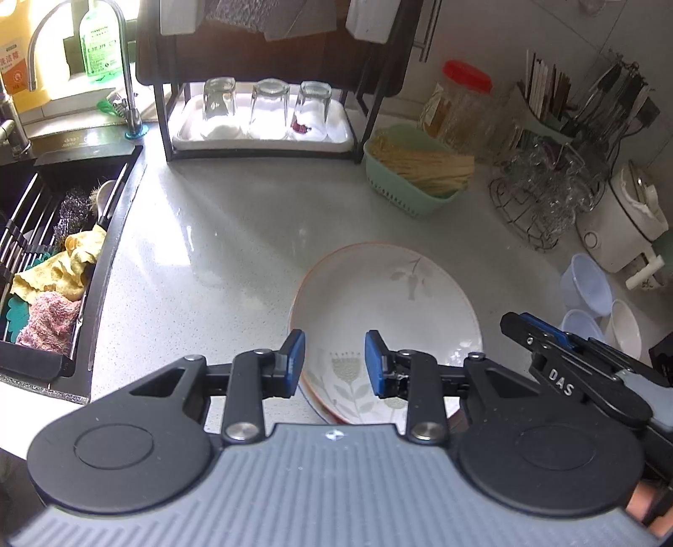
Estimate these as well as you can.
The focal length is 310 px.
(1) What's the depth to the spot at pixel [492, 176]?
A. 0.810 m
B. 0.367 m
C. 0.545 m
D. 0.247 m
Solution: C
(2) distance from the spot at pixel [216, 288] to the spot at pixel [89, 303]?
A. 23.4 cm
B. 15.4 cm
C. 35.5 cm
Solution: B
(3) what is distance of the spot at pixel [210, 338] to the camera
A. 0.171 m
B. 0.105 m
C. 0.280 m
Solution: C
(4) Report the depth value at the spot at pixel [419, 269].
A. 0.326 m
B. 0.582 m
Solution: A
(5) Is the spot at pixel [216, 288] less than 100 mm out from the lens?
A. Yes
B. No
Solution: B
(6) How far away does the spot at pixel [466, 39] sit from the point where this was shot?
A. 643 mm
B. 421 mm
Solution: B
